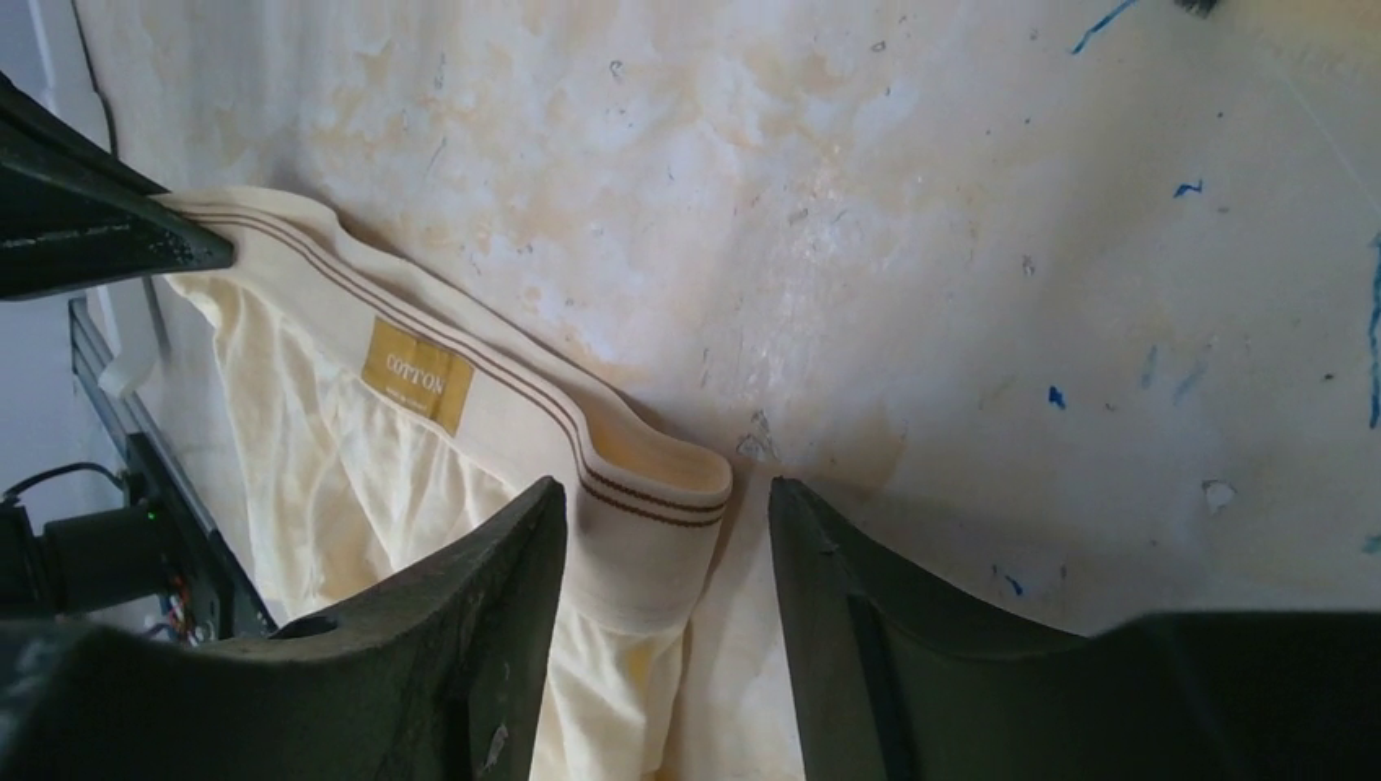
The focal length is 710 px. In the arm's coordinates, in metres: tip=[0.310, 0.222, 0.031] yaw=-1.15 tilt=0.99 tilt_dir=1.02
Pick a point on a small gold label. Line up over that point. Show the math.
Small gold label: at (414, 370)
Where the gripper would land: (683, 489)
Error right in the image ≈ -0.119 m
Error up in the image ≈ 0.019 m
Image right, in the arm's axes = (cos(yaw), sin(yaw)) = (cos(-1.15), sin(-1.15)) = (0.408, -0.913)
Image up, in the arm's axes = (-sin(yaw), cos(yaw)) = (0.913, 0.408)
Move = error right × image right + error up × image up = -0.119 × (0.408, -0.913) + 0.019 × (0.913, 0.408) = (-0.031, 0.116) m
Target = tip + move = (0.310, 0.222) + (-0.031, 0.116) = (0.279, 0.338) m
Length of the move = √((-0.031)² + 0.116²) = 0.120 m
Lined up already (within 0.02 m)? 0.120 ≥ 0.02, so no
